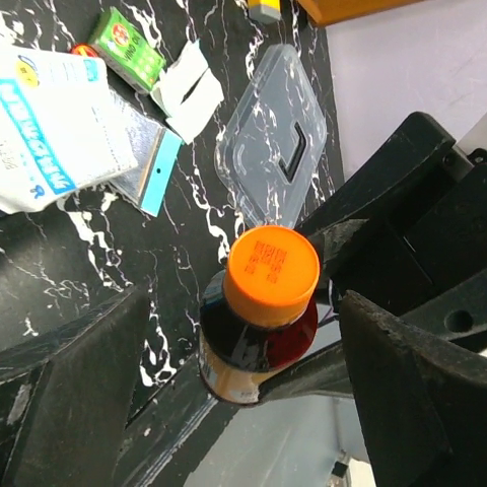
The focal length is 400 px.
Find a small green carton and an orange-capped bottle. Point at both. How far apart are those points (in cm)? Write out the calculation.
Small green carton: pixel (117, 41), depth: about 29.8 cm
Orange-capped bottle: pixel (259, 306), depth: about 11.7 cm
Difference in the image plane: about 20.0 cm
Depth difference = 29.8 - 11.7 = 18.1 cm
Distance = sqrt(difference in the image plane^2 + depth difference^2) = sqrt(20.0^2 + 18.1^2) = 27.0 cm
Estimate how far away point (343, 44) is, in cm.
67.8
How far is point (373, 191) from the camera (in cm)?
17.6
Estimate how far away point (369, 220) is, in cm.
18.7
